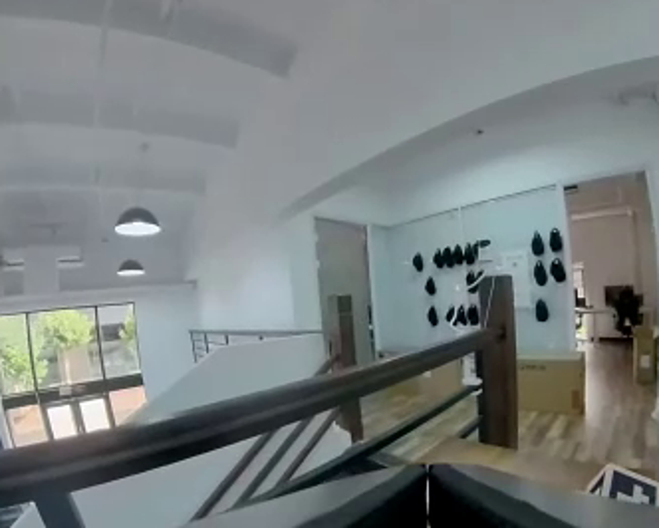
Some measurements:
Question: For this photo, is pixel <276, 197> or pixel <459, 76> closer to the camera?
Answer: pixel <459, 76>

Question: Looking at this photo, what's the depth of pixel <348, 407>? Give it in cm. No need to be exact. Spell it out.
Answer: two hundred twenty-eight centimetres

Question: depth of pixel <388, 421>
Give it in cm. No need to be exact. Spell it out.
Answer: two hundred fifty-seven centimetres

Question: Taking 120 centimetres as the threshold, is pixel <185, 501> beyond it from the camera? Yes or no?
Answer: yes

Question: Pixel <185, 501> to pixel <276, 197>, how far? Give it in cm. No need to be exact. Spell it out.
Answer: two hundred fifty-six centimetres

